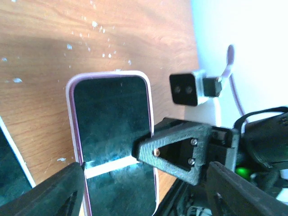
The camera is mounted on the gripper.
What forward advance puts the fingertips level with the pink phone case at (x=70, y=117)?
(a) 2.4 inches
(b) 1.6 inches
(b) 1.6 inches
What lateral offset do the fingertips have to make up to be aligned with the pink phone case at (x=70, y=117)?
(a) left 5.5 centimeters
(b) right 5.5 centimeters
(a) left 5.5 centimeters
